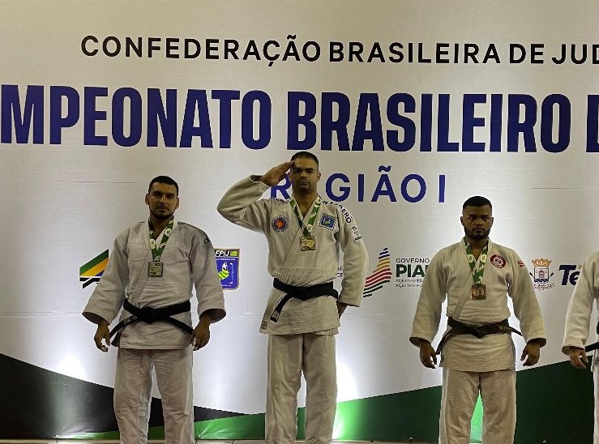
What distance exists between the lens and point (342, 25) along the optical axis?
4.94m

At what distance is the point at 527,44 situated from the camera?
4.81 m

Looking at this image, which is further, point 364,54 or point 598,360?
point 364,54

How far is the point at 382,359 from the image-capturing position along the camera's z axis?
4765mm

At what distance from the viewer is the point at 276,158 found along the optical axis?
193 inches

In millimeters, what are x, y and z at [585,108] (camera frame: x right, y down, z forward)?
(1987, -794, 4733)

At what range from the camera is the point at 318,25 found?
195 inches

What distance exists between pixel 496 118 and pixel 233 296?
2.21 meters

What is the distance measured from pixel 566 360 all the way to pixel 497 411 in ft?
4.68

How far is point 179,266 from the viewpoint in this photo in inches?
149

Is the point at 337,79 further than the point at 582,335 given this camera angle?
Yes

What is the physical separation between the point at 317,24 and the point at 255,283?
1.86 metres

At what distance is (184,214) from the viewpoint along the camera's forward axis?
4.95 meters

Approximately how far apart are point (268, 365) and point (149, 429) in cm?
177

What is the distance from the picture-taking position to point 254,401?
485 cm

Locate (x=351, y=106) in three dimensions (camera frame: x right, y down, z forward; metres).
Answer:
(0.37, -0.80, 4.90)

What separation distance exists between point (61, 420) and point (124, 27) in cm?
278

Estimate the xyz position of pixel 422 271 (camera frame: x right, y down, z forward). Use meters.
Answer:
(0.85, 0.34, 4.75)

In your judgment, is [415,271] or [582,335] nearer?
[582,335]

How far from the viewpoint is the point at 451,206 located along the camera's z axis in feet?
15.6

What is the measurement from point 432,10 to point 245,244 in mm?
2082
